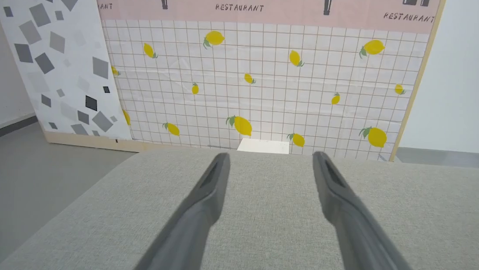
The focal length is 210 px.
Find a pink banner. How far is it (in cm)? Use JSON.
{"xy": [389, 12], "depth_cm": 70.4}
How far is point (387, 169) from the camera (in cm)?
40.8
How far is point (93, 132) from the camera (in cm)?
107.4
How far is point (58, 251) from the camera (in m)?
0.245
